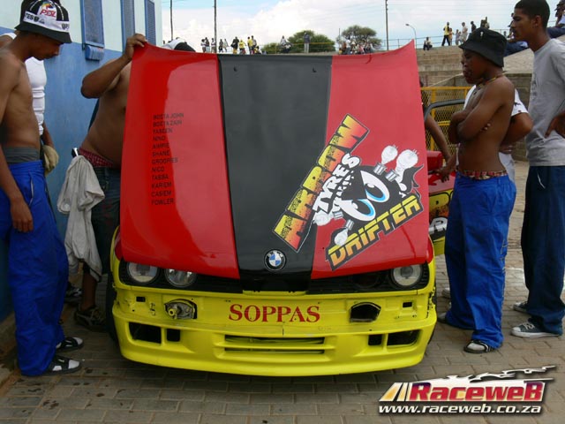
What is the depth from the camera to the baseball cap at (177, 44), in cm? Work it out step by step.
Edge pixels: (162, 46), (194, 49)
Actual size across the line of sight ≈ 17.2 cm
Apparent size = √((194 − 162)² + (49 − 46)²) = 32 px
Focal length ≈ 650 px
Distance = focal length × actual size ÷ apparent size = 650 × 17.2 ÷ 32 = 349.4 cm
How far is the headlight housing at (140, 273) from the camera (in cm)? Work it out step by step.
Edge pixels: (126, 269), (156, 274)
Actual size across the line of sight ≈ 14.5 cm
Apparent size = √((156 − 126)² + (274 − 269)²) = 30 px
Distance = focal length × actual size ÷ apparent size = 650 × 14.5 ÷ 30 = 314.2 cm
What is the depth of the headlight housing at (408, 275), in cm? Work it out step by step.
Edge pixels: (391, 275), (422, 275)
Actual size across the line of sight ≈ 14.6 cm
Apparent size = 422 − 391 = 31 px
Distance = focal length × actual size ÷ apparent size = 650 × 14.6 ÷ 31 = 306.1 cm
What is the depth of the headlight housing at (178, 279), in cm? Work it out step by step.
Edge pixels: (164, 274), (195, 279)
Actual size across the line of sight ≈ 14.9 cm
Apparent size = √((195 − 164)² + (279 − 274)²) = 31 px
Distance = focal length × actual size ÷ apparent size = 650 × 14.9 ÷ 31 = 312.4 cm
